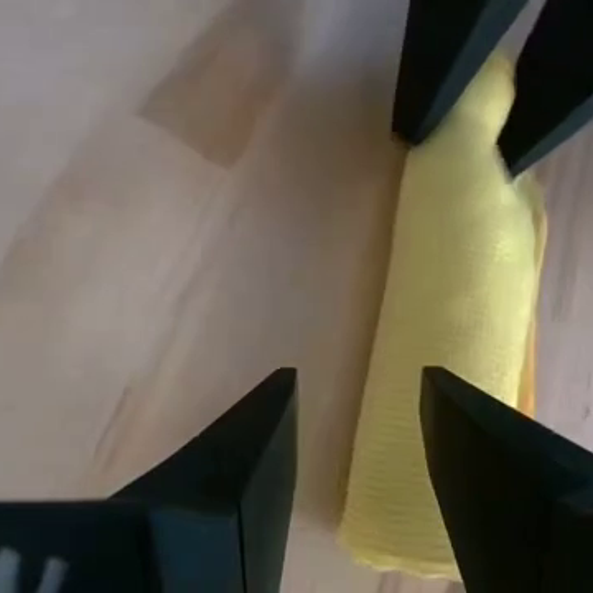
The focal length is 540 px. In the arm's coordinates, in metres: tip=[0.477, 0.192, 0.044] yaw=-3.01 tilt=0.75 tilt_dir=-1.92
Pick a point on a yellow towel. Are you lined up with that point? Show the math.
Yellow towel: pixel (468, 224)
Spot straight below the gripper: (290, 405)
Error right in the image ≈ 0.045 m
Error up in the image ≈ 0.051 m
Image right, in the arm's axes = (cos(yaw), sin(yaw)) = (cos(-3.01), sin(-3.01)) = (-0.991, -0.131)
Image up, in the arm's axes = (-sin(yaw), cos(yaw)) = (0.131, -0.991)
Move = error right × image right + error up × image up = 0.045 × (-0.991, -0.131) + 0.051 × (0.131, -0.991) = (-0.038, -0.056) m
Target = tip + move = (0.477, 0.192) + (-0.038, -0.056) = (0.439, 0.136) m
Distance to move = √((-0.038)² + (-0.056)²) = 0.068 m
Lined up (within 0.02 m)? 0.068 ≥ 0.02, so no
